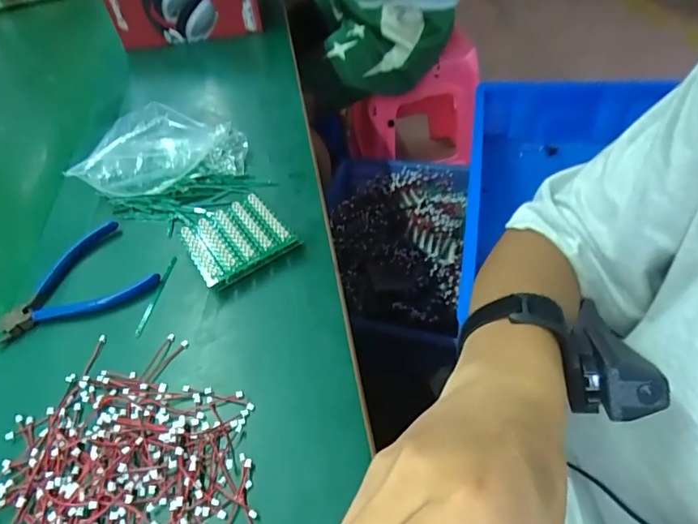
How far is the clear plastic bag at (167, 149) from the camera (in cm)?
49.4
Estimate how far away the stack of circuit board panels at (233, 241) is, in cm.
42.6
